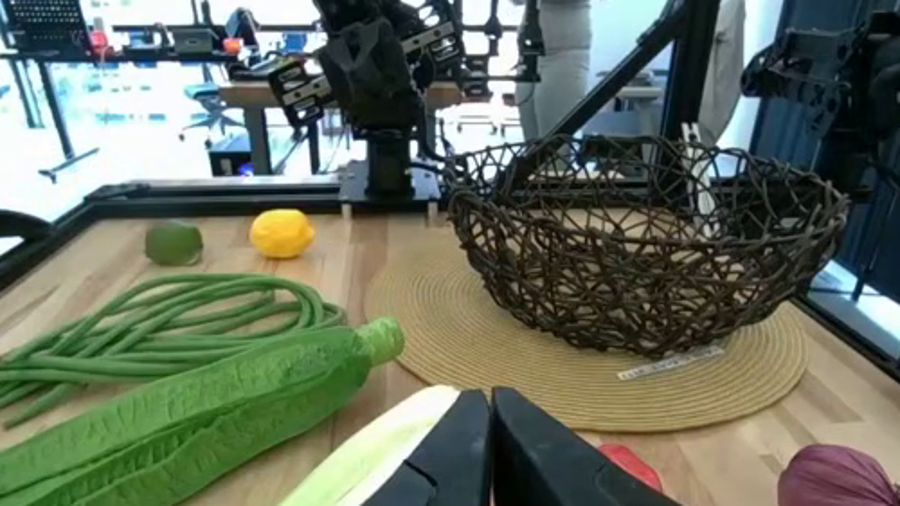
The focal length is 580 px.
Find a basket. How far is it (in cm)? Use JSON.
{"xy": [603, 280], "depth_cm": 39.4}
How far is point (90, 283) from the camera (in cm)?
56.4
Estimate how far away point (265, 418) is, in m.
0.342
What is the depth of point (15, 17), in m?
3.689
